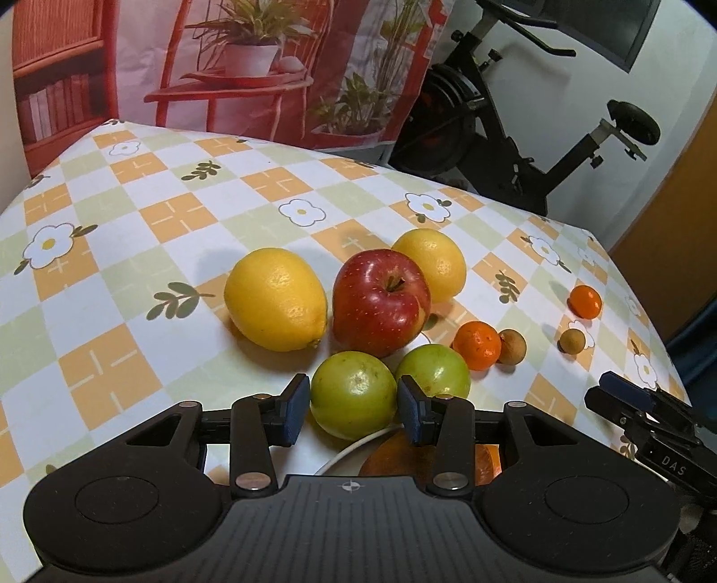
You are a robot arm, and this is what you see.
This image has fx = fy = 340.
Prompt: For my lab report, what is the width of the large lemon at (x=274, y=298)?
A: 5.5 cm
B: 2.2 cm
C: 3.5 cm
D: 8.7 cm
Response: A

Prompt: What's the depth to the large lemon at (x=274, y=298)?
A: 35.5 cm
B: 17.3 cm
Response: B

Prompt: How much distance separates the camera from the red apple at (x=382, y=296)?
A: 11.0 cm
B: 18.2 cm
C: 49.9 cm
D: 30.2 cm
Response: B

